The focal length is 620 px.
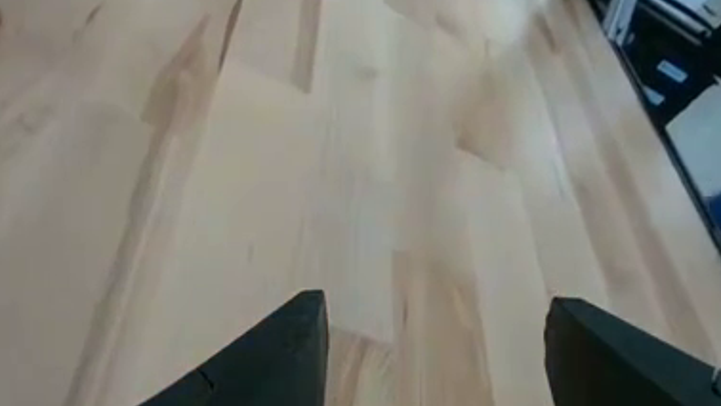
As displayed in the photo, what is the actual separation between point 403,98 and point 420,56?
6.7 cm

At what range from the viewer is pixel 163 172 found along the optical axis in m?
0.27

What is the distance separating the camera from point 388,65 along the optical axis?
1.413ft

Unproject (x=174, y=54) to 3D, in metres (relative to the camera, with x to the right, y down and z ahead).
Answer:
(-0.095, -0.076, 0.320)

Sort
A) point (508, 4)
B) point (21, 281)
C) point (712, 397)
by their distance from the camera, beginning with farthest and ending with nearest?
point (508, 4) > point (21, 281) > point (712, 397)

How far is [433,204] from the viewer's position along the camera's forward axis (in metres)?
0.35

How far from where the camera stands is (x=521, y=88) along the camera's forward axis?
526mm

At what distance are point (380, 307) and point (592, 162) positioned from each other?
29.6 centimetres

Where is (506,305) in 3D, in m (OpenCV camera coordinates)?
(0.079, 0.055, 0.329)

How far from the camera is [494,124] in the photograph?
0.46 m

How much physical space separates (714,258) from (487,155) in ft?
0.79

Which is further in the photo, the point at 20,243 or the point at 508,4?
the point at 508,4

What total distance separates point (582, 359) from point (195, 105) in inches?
9.98

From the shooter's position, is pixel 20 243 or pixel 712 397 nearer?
pixel 712 397

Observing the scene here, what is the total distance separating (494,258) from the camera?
35.0 centimetres

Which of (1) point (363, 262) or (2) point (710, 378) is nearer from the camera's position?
(2) point (710, 378)

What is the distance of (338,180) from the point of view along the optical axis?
0.32 meters

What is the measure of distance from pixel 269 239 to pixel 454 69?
0.27 m

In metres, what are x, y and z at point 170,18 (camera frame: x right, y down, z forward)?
(-0.102, -0.100, 0.338)

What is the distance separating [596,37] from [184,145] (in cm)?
62.3

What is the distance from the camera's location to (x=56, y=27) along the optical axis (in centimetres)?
28.9

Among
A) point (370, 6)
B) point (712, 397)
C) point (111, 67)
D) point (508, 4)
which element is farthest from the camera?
point (508, 4)

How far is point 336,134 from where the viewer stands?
347 millimetres
